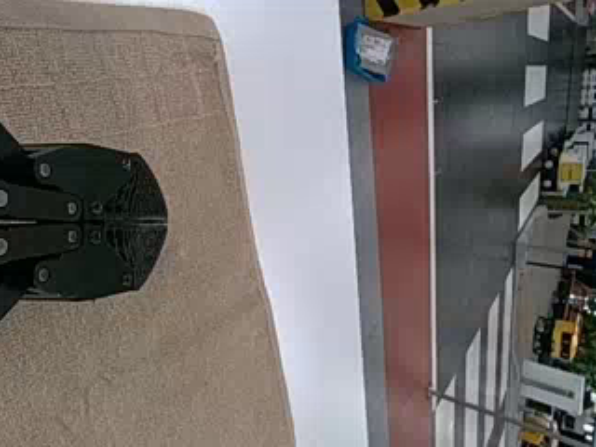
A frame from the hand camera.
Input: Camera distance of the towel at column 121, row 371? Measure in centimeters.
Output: About 27.1cm.
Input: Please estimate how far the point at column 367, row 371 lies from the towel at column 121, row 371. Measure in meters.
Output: About 2.327m.
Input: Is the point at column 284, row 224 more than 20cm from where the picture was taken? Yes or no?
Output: Yes.
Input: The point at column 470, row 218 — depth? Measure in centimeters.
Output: About 392.1cm.
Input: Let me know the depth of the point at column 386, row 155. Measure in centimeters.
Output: About 232.8cm.
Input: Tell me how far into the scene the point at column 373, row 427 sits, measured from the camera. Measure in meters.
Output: About 2.538m.
